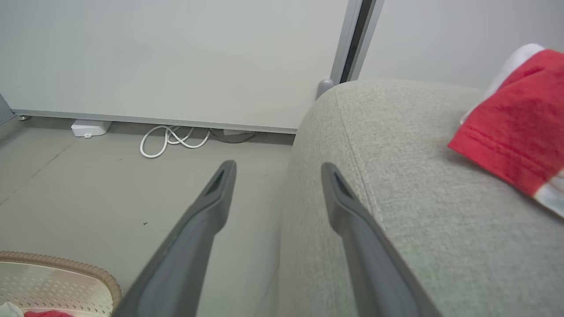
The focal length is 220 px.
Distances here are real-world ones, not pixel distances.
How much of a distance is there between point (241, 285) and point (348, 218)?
1.327 feet

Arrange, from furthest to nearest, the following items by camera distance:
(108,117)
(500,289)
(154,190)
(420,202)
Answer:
(108,117) > (154,190) > (420,202) > (500,289)

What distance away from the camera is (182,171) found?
1.970ft

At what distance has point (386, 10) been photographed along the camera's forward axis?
46.1 cm

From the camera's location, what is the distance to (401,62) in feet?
1.753

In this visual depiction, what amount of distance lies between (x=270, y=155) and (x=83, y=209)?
48.8cm

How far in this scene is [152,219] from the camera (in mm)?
483

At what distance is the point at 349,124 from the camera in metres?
0.213

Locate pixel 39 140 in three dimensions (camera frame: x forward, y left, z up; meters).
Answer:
(0.629, 0.744, 0.053)

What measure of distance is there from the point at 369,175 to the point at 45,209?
0.685 m

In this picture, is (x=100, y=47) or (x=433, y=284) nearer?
(x=433, y=284)

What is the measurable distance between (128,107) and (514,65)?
77.4 centimetres

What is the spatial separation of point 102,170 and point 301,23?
2.077ft

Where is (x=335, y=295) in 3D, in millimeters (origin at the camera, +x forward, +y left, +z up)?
(123, -32, -80)

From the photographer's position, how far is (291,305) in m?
0.174

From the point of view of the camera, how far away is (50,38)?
19.10 inches

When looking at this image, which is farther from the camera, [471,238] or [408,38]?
[408,38]

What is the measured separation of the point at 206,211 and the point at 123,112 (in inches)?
28.27

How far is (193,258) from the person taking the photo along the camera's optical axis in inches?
2.50

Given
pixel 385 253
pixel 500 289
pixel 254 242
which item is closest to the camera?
pixel 385 253

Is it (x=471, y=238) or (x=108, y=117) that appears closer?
(x=471, y=238)

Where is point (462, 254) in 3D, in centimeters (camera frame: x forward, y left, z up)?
(10.2, -8.9, -4.7)

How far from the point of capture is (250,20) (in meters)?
0.474
